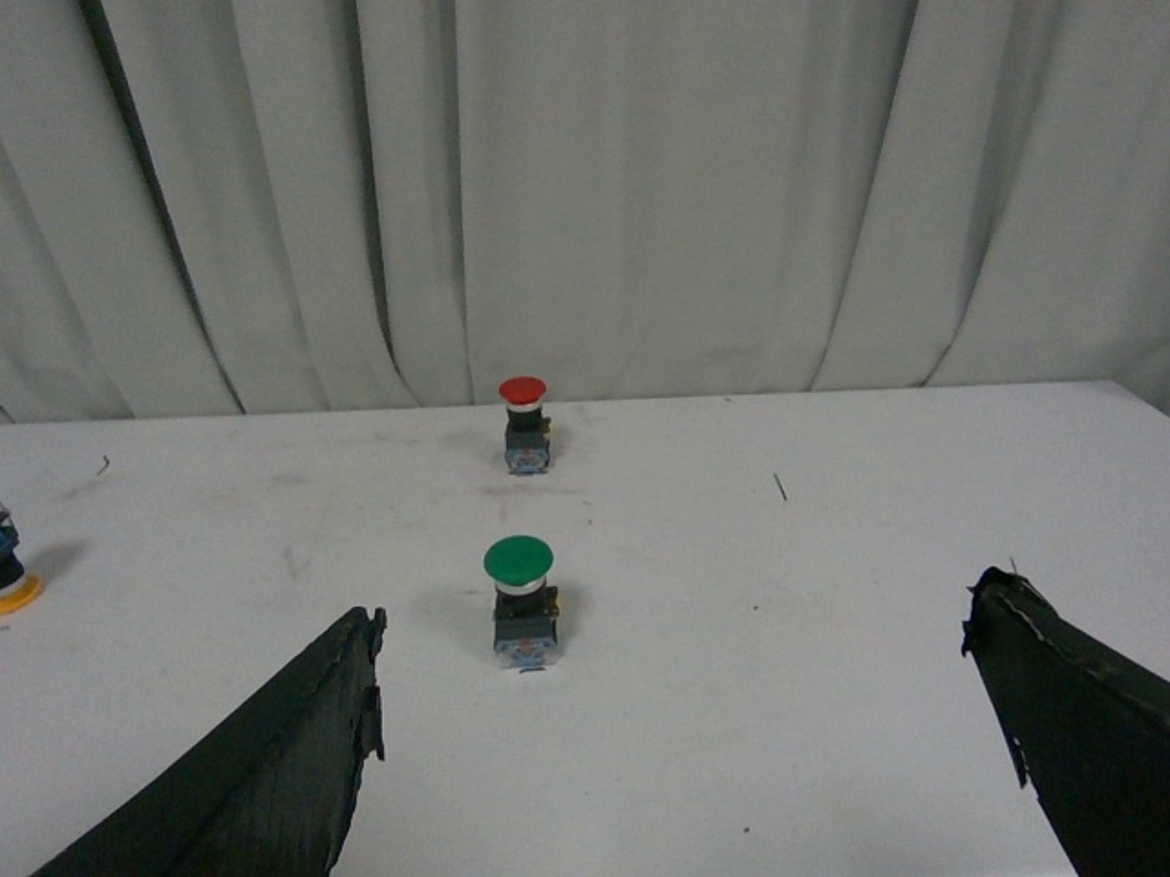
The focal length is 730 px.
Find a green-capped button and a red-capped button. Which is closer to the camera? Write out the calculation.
Green-capped button: at (518, 561), depth ≈ 40.2 cm
Red-capped button: at (521, 391), depth ≈ 58.4 cm
Compare the depths: 40.2 < 58.4
Closer to the camera: green-capped button
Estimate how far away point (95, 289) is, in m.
0.629
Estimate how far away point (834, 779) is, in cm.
36.5
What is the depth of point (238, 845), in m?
0.068
